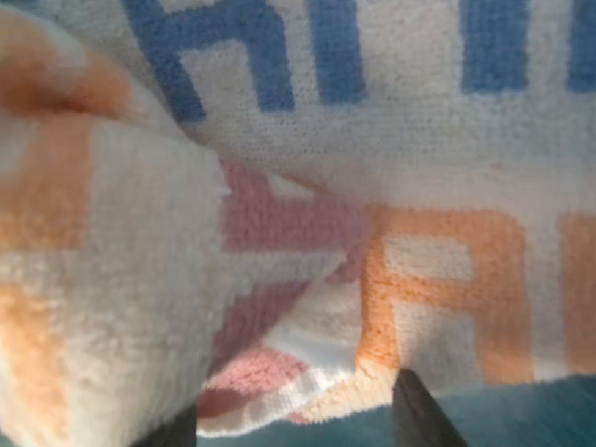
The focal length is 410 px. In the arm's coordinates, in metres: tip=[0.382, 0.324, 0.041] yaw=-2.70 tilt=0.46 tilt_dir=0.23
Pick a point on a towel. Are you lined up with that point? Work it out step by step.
Towel: pixel (529, 35)
Where the gripper would land: (293, 376)
Gap right in the picture ≈ 0.037 m
Gap up in the picture ≈ 0.076 m
Picture right, in the arm's axes = (cos(yaw), sin(yaw)) = (cos(-2.70), sin(-2.70)) = (-0.904, -0.427)
Picture up, in the arm's axes = (-sin(yaw), cos(yaw)) = (0.427, -0.904)
Move = gap right · picture right + gap up · picture up = 0.037 · (-0.904, -0.427) + 0.076 · (0.427, -0.904) = (-0.001, -0.085) m
Goal = tip + move = (0.382, 0.324) + (-0.001, -0.085) = (0.381, 0.239) m
Length of the move = √((-0.001)² + (-0.085)²) = 0.085 m
Lined up (within 0.02 m)? 0.085 ≥ 0.02, so no
